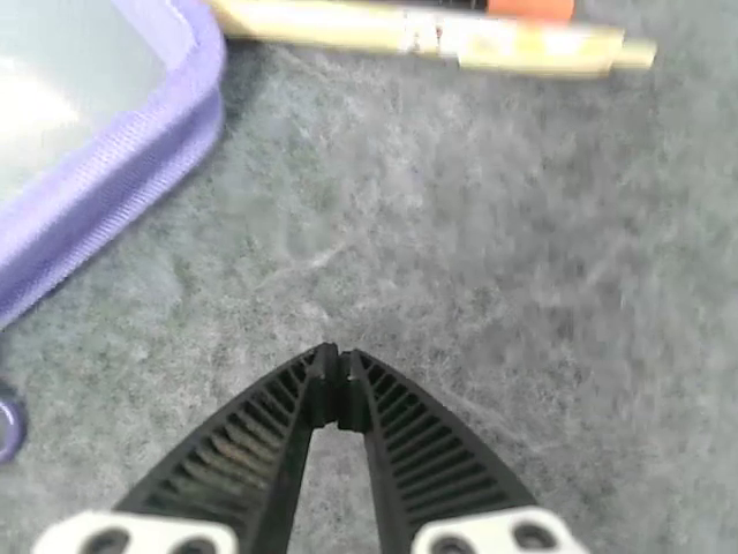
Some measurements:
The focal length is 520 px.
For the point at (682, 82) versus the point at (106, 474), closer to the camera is the point at (106, 474).
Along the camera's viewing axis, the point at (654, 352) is 0.15 m out.
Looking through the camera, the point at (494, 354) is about 0.15 m away.
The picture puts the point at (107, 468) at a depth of 0.14 m.
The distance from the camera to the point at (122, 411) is 0.14 m.
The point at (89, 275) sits 0.15 m from the camera.
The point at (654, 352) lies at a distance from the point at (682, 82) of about 0.09 m.
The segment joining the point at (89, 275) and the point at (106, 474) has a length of 0.05 m.
